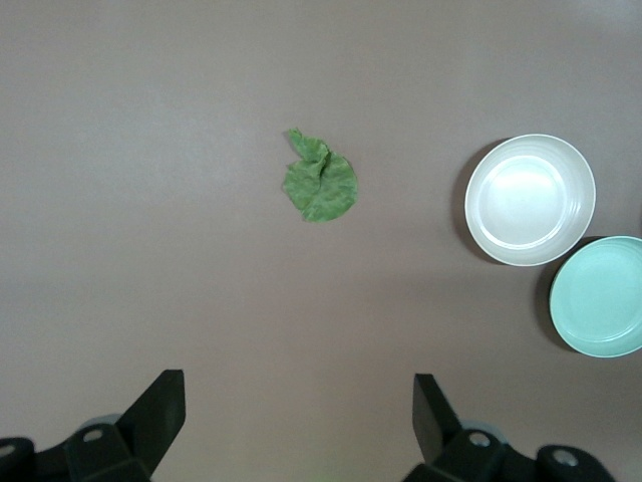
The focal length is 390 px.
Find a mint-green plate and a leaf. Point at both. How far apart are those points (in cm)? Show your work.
Mint-green plate: pixel (596, 290), depth ≈ 62.0 cm
Leaf: pixel (319, 185), depth ≈ 59.0 cm
Difference across the image ≈ 47.4 cm
Depth difference = 62.0 − 59.0 = 3.0 cm
Distance = √(difference across the image² + depth difference²) = √(47.4² + 3.0²) = 47.5 cm
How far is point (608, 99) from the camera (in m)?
0.58
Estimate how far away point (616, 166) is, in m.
0.60
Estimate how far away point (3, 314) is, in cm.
61.9
